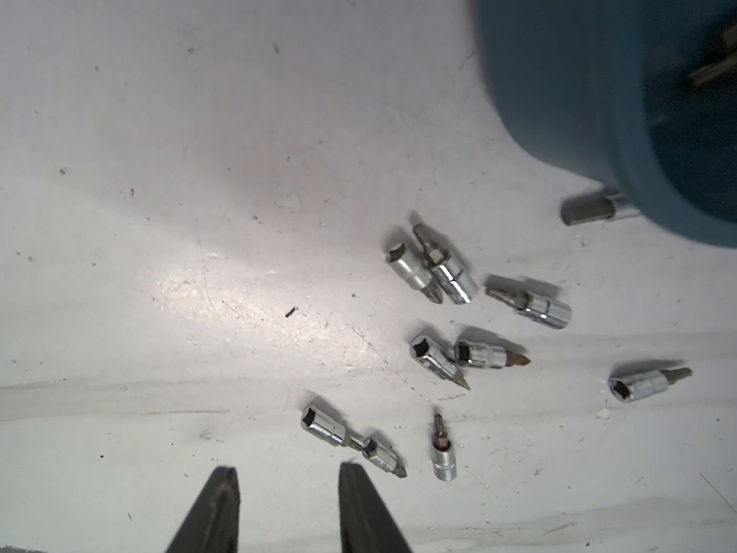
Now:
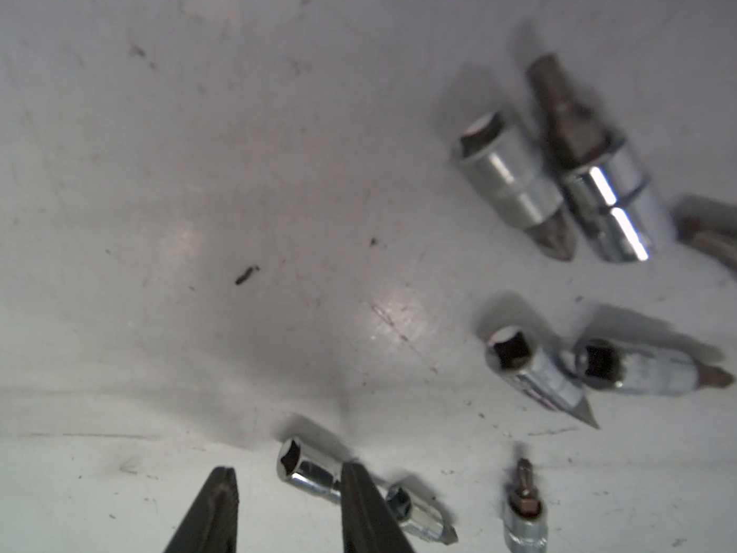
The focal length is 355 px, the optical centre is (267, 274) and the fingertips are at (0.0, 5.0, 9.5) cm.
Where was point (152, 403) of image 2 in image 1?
[229, 388]
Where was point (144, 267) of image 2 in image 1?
[239, 309]
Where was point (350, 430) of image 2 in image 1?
[341, 400]
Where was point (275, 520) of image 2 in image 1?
[293, 471]
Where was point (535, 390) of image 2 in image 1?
[432, 367]
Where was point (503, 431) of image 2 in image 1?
[425, 398]
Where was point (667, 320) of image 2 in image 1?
[495, 331]
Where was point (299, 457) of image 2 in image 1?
[314, 417]
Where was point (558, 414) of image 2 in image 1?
[451, 384]
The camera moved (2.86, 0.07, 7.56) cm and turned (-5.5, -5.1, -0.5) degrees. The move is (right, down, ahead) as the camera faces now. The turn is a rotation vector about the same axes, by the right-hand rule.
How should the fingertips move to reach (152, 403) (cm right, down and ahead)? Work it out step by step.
Same point in image 1: (229, 388)
Lens distortion: small
With the camera's turn undone = (229, 388) rotated by (5.5, 5.1, 0.5) degrees = (261, 351)
Shift in x = 261 - 152 = 109 px
Pixels from centre = 261 - 267 = -6 px
Depth = (focal length * move right - pixels from centre * move ahead) / shift = (355 * 2.86 - (-6) * 7.56) / 109 = (1015.3 - (-45.36)) / 109 = 1060.66 / 109 = 9.7 cm
Right of the camera ~ -3.2 cm
Down from the camera ~ 3.3 cm
From the fingertips = (right, down, depth) - fingertips = (-3.2, 3.3, 9.7) - (0.0, 5.0, 9.5) = (-3.2, -1.7, 0.2) cm
Between the fingers? maybe
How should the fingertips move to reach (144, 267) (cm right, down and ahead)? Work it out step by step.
Same point in image 1: (239, 309)
Lens distortion: small
With the camera's turn undone = (239, 309) rotated by (5.5, 5.1, 0.5) degrees = (271, 275)
Shift in x = 271 - 144 = 127 px
Pixels from centre = 271 - 267 = 4 px
Depth = (focal length * move right - pixels from centre * move ahead) / shift = (355 * 2.86 - 4 * 7.56) / 127 = (1015.3 - 30.24) / 127 = 985.06 / 127 = 7.8 cm
Right of the camera = (x - centre x) * depth / focal length = (144 - 267) * 7.8 / 355 = -2.7 cm
Down from the camera = (y - centre y) * depth / focal length = (267 - 274) * 7.8 / 355 = -0.2 cm
From the fingertips = (right, down, depth) - fingertips = (-2.7, -0.2, 7.8) - (0.0, 5.0, 9.5) = (-2.7, -5.2, -1.7) cm
Between the fingers? no
